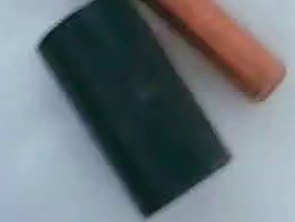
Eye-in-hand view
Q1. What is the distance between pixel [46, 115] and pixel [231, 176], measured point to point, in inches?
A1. 3 inches

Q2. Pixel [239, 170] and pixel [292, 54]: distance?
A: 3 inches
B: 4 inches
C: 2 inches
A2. C

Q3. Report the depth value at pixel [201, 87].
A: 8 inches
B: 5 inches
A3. A

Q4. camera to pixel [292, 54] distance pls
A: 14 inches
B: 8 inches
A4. B

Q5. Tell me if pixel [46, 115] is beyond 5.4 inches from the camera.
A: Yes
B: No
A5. A

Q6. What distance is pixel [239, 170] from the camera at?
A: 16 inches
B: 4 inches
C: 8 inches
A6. C

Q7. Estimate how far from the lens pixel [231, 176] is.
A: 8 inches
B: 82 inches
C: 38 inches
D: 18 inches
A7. A

